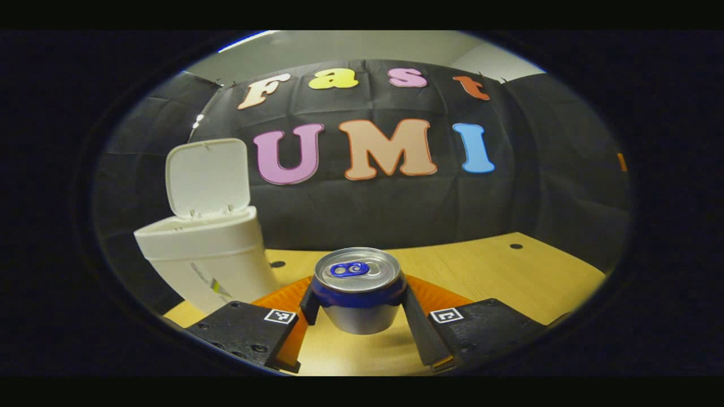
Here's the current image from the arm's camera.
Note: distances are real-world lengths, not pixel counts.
Straight-line distance, the point at (223, 260) to the point at (376, 141): 23.0 in.
The camera's distance to the point at (363, 195) comes out to 24.9 in.
Depth-wise, of the point at (374, 288) and the point at (310, 211), the nearer is the point at (374, 288).
From the viewpoint of this photo, the point at (352, 320) is 4.0 in away.
Measured from the camera, the point at (376, 141) is 23.1 in away.
Of the two, the point at (223, 260) and the point at (363, 269), the farther is the point at (223, 260).
Going straight from the point at (363, 269) to the point at (310, 211) covers 23.2 in.
The segment joining the point at (363, 195) and the point at (352, 320) has a length of 21.6 in.
